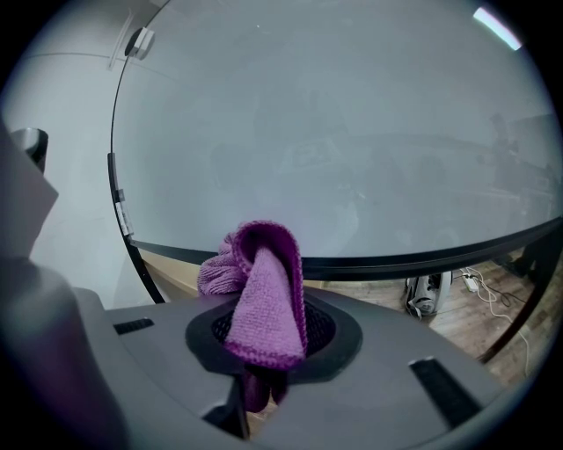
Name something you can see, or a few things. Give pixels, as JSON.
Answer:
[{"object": "folded purple knitted cloth", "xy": [260, 293]}]

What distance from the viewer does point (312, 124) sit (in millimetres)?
152

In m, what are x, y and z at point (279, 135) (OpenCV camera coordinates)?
(-0.001, -0.120, 0.167)

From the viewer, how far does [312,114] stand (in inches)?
5.92

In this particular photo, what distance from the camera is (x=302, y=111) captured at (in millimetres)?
154

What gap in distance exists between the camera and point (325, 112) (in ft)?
0.477

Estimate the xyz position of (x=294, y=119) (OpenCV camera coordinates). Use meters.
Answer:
(0.020, -0.143, 0.158)

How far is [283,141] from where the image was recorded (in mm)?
166

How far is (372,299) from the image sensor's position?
79.8cm

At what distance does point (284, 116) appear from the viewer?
0.162 meters

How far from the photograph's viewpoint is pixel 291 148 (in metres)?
0.164
